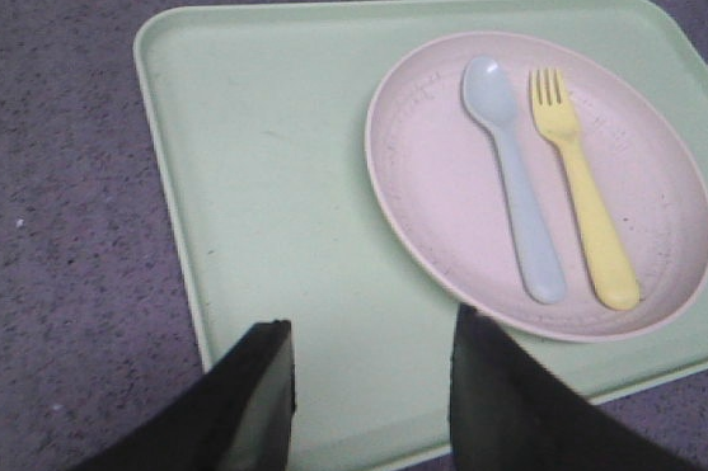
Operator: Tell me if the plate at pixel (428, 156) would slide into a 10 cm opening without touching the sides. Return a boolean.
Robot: False
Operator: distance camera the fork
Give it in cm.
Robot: Roughly 33 cm.
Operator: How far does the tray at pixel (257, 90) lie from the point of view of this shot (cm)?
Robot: Roughly 35 cm.
